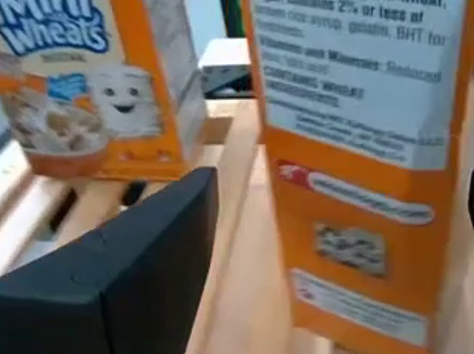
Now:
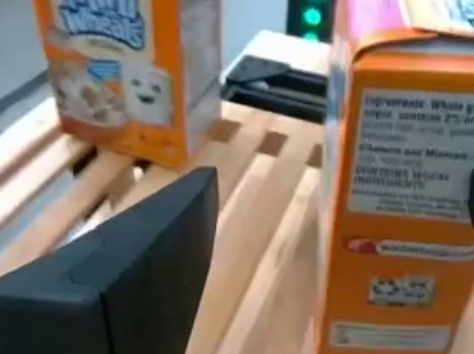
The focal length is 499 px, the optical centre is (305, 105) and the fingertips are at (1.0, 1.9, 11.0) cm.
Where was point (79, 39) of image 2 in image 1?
[29, 58]
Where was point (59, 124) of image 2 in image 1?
[29, 168]
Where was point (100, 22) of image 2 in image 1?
[50, 31]
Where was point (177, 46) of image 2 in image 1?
[147, 35]
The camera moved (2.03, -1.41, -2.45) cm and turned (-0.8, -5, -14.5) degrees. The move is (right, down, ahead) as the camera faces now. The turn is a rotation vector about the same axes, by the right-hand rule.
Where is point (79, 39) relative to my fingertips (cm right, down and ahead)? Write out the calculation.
Match in image 1: (29, 58)
Lens distortion: small
With the camera's turn undone = (29, 58) rotated by (0.8, 5, 14.5) degrees = (103, -7)
Parallax in y = -7 - 39 = -46 px
Pixels from centre = -7 - 105 = -112 px
Depth = (focal length * move down - pixels from centre * move ahead) / parallax = (499 * (-1.41) - (-112) * (-2.45)) / (-46) = (-703.59 - 274.4) / (-46) = -977.99 / (-46) = 21.3 cm
Right of the camera: about -9.8 cm
Down from the camera: about -2.9 cm
From the fingertips = (right, down, depth) - fingertips = (-9.8, -2.9, 21.3) - (1.0, 1.9, 11.0) = (-10.8, -4.8, 10.3) cm
If I closed now, would that point be between the fingertips? no
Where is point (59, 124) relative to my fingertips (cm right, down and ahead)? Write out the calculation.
Match in image 1: (29, 168)
Lens distortion: small
With the camera's turn undone = (29, 168) rotated by (0.8, 5, 14.5) degrees = (77, 96)
Parallax in y = 96 - 124 = -28 px
Pixels from centre = 96 - 105 = -9 px
Depth = (focal length * move down - pixels from centre * move ahead) / parallax = (499 * (-1.41) - (-9) * (-2.45)) / (-28) = (-703.59 - 22.05) / (-28) = -725.64 / (-28) = 25.9 cm
Right of the camera = (x - centre x) * depth / focal length = (59 - 305) * 25.9 / 499 = -12.8 cm
Down from the camera = (y - centre y) * depth / focal length = (124 - 105) * 25.9 / 499 = 1.0 cm
From the fingertips = (right, down, depth) - fingertips = (-12.8, 1.0, 25.9) - (1.0, 1.9, 11.0) = (-13.8, -0.9, 14.9) cm
If I closed now, would that point be between the fingertips? no
